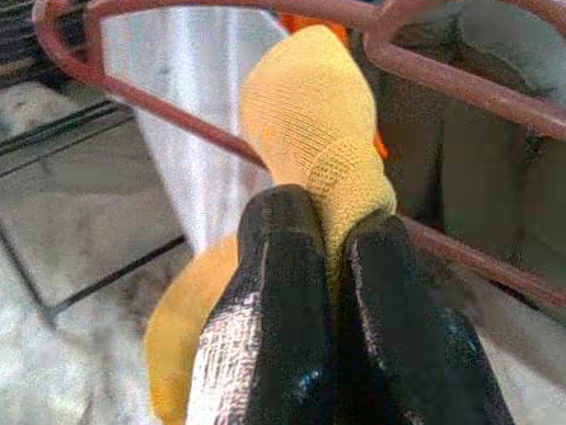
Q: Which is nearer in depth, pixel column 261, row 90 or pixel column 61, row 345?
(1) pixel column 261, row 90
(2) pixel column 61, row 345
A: (1)
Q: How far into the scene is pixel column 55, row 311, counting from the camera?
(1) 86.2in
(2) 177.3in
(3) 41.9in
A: (3)
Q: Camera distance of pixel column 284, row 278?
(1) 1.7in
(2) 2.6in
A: (2)
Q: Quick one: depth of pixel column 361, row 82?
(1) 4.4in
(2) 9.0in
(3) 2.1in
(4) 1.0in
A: (1)
